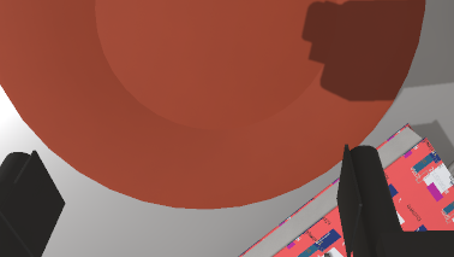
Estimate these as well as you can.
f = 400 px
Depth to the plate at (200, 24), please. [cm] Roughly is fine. About 24 centimeters.
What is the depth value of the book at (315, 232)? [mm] That's 302 millimeters.
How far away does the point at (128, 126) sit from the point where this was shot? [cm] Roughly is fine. Estimated at 26 centimeters.
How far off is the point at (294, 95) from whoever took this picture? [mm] I'd estimate 273 millimeters.
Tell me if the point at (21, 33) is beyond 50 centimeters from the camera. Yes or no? no
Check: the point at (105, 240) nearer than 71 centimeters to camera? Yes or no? yes
